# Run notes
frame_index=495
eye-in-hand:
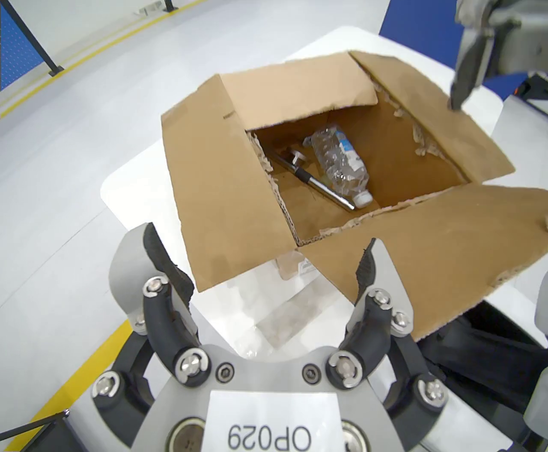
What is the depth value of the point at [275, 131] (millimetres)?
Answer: 419 millimetres.
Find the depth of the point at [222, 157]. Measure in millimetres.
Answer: 258 millimetres.
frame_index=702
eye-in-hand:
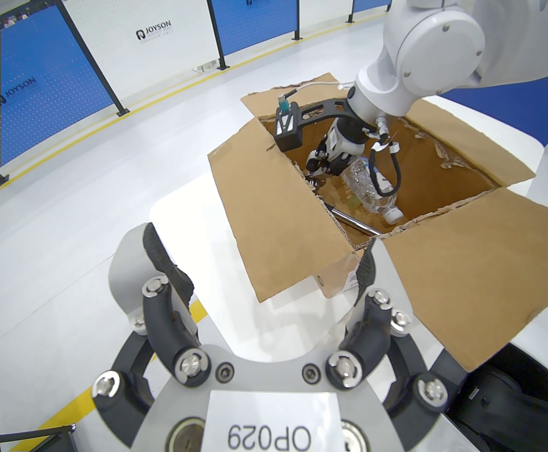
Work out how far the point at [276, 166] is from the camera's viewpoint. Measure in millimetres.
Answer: 295 millimetres.
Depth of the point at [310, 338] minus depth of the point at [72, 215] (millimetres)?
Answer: -1098 millimetres.
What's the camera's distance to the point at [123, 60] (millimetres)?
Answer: 1950 millimetres.
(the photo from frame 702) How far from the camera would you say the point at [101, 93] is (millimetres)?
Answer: 1996 millimetres.
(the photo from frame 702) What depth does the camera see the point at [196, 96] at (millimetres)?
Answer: 2232 millimetres.
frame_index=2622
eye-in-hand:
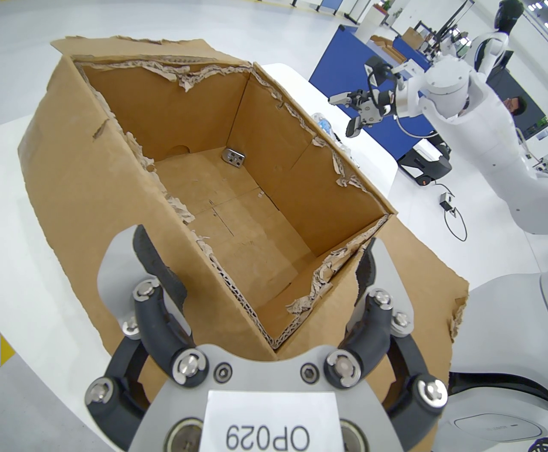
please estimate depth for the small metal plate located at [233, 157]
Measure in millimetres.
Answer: 405 millimetres.
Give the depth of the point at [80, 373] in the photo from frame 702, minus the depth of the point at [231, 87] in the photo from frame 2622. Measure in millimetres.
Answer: 518 millimetres.
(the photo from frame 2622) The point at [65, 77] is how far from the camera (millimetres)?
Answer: 170 millimetres.
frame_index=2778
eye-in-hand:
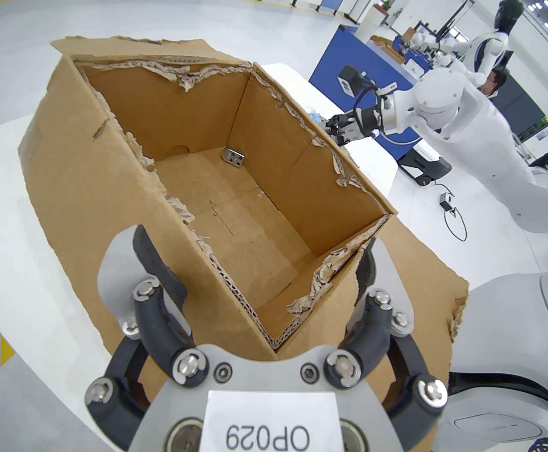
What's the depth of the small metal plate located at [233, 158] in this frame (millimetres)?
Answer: 405 millimetres.
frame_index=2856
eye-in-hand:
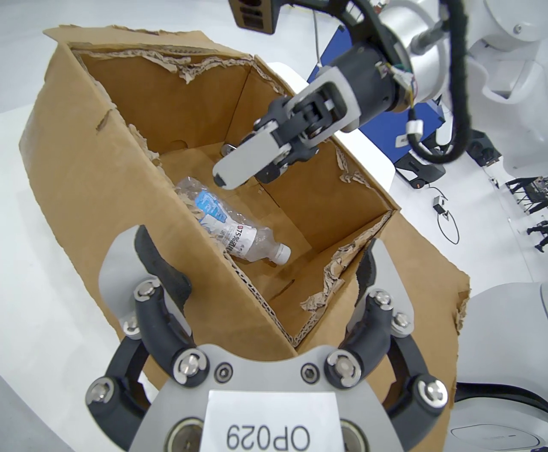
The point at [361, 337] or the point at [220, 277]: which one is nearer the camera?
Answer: The point at [361, 337].
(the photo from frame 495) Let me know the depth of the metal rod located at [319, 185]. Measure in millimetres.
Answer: 401 millimetres.
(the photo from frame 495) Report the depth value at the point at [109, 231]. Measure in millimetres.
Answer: 1065 millimetres.
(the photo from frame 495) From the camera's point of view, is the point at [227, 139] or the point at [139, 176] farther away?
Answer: The point at [139, 176].
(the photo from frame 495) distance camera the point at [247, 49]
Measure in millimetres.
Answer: 1706 millimetres.
